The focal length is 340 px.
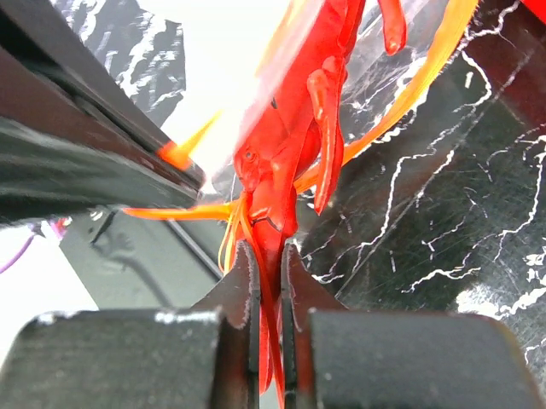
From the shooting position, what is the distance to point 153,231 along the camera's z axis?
1.096 ft

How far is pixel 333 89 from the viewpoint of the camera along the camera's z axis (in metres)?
0.127

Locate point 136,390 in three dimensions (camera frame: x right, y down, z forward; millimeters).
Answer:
(-12, 16, 29)

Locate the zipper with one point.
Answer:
[426, 68]

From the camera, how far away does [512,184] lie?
8.21 inches

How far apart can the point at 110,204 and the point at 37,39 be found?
61 mm

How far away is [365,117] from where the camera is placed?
10.14 inches

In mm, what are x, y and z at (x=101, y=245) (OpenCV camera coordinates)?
(-190, 41, 360)

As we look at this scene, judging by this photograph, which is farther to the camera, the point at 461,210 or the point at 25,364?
the point at 461,210

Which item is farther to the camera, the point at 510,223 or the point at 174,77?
the point at 174,77

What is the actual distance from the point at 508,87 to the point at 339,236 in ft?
0.492

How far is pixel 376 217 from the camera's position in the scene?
0.795 feet

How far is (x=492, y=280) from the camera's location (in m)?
0.205

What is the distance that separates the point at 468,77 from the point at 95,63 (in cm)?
23.5

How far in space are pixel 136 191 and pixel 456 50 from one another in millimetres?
239

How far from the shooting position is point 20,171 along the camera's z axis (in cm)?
9.4

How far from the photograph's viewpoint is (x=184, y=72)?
35.1 centimetres

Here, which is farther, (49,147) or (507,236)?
(507,236)
